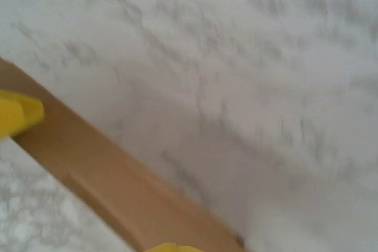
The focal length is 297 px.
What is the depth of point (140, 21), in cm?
48.6
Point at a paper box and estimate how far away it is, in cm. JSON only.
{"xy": [123, 184], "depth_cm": 21.6}
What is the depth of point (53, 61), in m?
0.502
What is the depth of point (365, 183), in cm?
32.8
